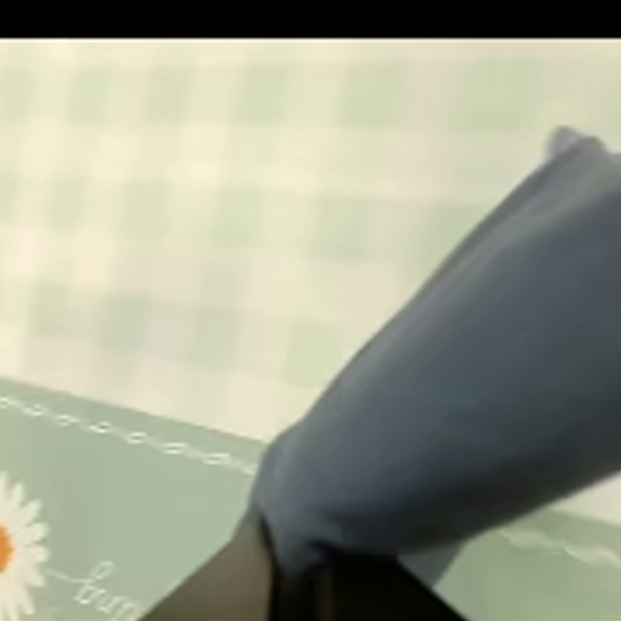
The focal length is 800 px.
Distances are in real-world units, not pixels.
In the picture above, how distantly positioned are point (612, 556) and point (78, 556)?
1.243ft

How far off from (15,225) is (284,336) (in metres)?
0.268

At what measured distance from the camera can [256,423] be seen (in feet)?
1.693

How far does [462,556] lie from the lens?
445mm

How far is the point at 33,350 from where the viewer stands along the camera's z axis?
62.4 centimetres

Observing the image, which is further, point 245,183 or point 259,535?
point 245,183

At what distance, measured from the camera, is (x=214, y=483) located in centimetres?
52.9

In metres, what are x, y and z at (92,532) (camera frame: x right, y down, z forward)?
(-0.162, 0.164, 0.580)

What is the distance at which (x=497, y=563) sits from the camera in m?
0.436

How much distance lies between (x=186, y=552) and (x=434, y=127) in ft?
1.051

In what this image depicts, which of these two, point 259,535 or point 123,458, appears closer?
point 259,535

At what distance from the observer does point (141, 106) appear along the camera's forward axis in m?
0.583

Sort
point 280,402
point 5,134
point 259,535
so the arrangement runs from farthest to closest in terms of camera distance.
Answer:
point 5,134, point 280,402, point 259,535

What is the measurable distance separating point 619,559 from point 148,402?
0.321m

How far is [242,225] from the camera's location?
20.97 inches

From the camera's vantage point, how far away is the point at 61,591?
591 mm

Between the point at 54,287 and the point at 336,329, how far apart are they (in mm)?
248

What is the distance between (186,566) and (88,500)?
99mm

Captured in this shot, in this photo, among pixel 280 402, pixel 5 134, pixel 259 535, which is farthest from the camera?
pixel 5 134

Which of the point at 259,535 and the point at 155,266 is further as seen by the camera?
the point at 155,266

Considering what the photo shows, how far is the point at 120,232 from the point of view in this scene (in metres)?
0.585

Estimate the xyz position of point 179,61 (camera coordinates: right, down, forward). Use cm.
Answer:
(-9.1, -17.2, 56.8)

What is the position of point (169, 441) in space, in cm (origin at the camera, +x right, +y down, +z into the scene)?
(-9.9, 9.1, 55.0)
